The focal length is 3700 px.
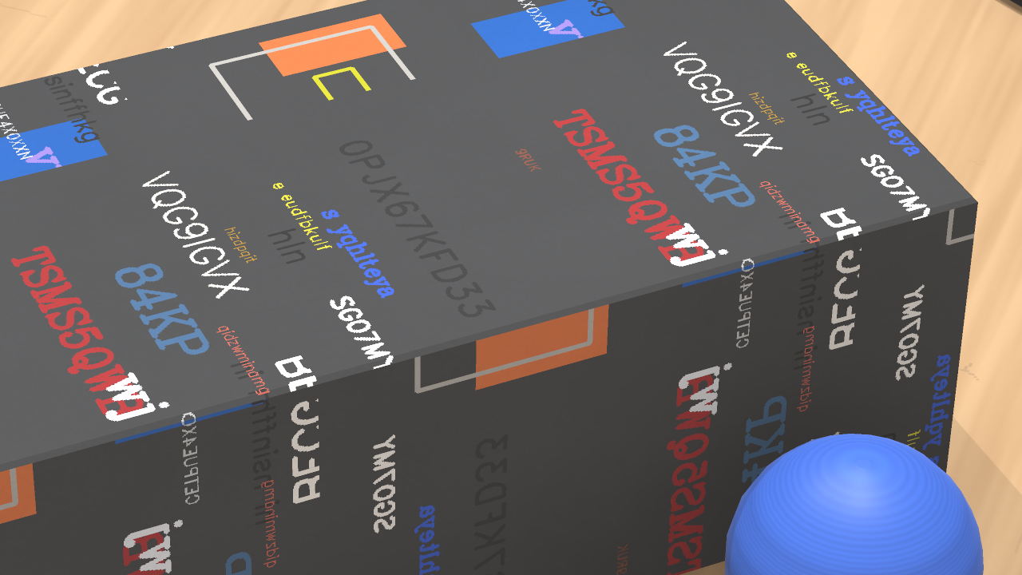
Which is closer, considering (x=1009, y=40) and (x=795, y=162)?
(x=795, y=162)

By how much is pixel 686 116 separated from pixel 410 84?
0.159 feet

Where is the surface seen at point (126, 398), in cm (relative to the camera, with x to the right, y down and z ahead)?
(-6.0, 1.7, 57.5)

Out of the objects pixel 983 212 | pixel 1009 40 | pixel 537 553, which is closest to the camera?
pixel 537 553

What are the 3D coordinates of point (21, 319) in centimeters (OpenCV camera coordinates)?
(-7.8, 0.5, 59.0)

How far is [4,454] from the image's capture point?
563mm

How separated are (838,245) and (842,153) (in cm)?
2.4

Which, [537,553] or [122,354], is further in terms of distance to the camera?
[537,553]

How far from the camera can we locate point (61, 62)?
0.766 m

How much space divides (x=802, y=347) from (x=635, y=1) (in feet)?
0.264

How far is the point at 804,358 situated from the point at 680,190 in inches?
1.39

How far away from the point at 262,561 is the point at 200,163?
72mm

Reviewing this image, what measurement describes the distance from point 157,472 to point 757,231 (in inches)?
4.31

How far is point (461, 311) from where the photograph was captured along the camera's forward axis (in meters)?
0.594

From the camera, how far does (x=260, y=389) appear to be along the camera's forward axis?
1.894 feet

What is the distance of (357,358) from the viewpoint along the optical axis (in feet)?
1.915

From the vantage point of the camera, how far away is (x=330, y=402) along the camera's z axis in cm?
58.3

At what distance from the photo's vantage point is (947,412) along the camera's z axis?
649 mm

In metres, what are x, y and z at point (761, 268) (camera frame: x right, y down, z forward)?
(0.041, -0.003, 0.608)

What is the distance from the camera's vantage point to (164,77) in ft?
2.117

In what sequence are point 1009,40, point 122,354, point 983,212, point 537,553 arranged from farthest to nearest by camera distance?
point 1009,40 > point 983,212 > point 537,553 > point 122,354

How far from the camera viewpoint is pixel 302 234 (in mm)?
610
